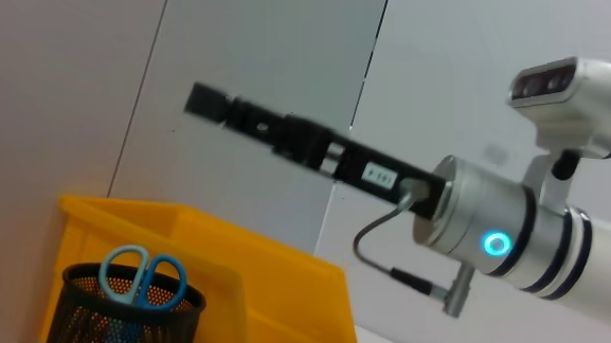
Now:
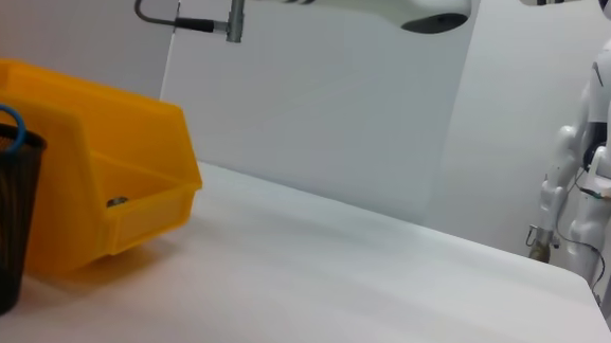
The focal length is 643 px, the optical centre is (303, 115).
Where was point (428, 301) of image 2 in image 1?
out of view
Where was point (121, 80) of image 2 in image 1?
[280, 232]
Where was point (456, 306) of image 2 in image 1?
out of view
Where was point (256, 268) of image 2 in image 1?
out of view
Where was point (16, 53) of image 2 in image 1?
[187, 199]
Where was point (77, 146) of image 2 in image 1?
[236, 306]
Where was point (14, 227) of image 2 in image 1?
out of view
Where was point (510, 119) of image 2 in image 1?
out of view
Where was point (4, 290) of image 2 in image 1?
out of view
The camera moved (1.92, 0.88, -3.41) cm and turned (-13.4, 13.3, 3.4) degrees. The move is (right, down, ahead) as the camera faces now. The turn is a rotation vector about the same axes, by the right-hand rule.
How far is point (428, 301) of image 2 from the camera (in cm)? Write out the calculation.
Match in image 1: out of view, so can't triangulate
Estimated depth ~ 57.9 cm
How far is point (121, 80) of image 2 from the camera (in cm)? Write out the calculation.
Match in image 1: (280, 232)
Lens distortion: small
With the camera's turn undone = (280, 232) rotated by (13.4, -13.3, -3.4) degrees = (130, 87)
Disparity in x = 130 - 121 = 9 px, too small to triangulate
Estimated depth ~ 81.2 cm
